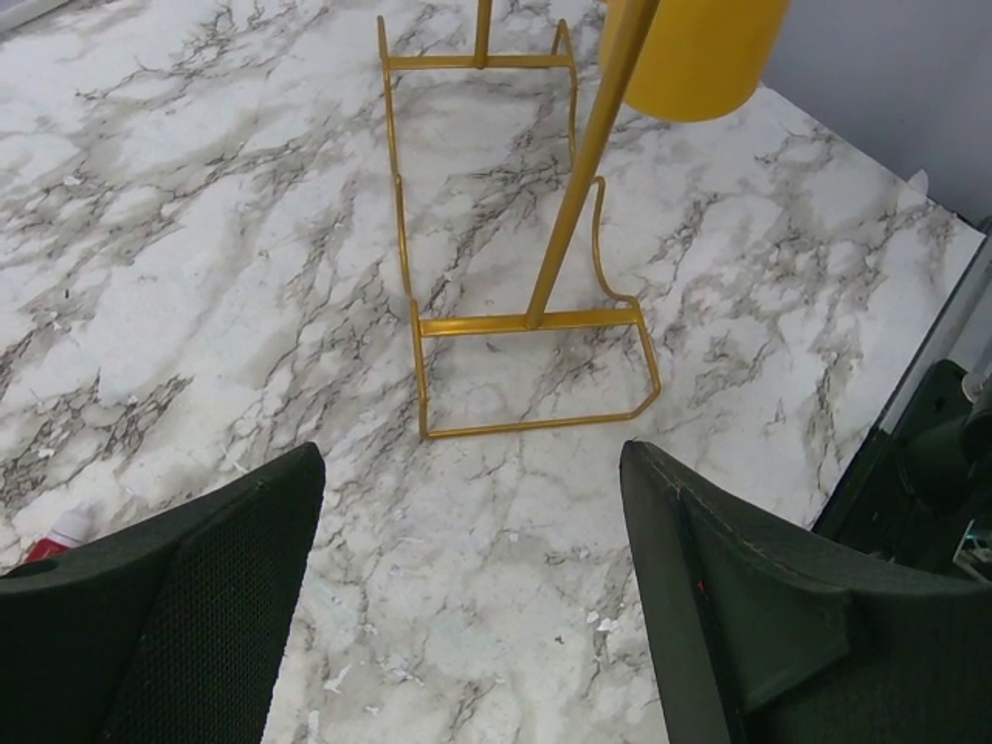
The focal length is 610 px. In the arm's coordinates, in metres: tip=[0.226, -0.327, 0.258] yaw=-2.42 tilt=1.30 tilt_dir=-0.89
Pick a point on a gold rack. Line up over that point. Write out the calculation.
Gold rack: pixel (631, 34)
Going straight down, the gripper lands at: (434, 575)
Offset right in the picture ≈ 0.049 m
Offset up in the picture ≈ 0.138 m
Picture right, in the arm's axes = (cos(yaw), sin(yaw)) = (cos(-2.42), sin(-2.42)) = (-0.751, -0.661)
Picture up, in the arm's axes = (-sin(yaw), cos(yaw)) = (0.661, -0.751)
Move = offset right × picture right + offset up × picture up = 0.049 × (-0.751, -0.661) + 0.138 × (0.661, -0.751) = (0.054, -0.136) m
Target = tip + move = (0.226, -0.327) + (0.054, -0.136) = (0.280, -0.463) m
Length of the move = √(0.054² + (-0.136)²) = 0.146 m
Lined up before the move (within 0.02 m)? 0.146 ≥ 0.02, so no
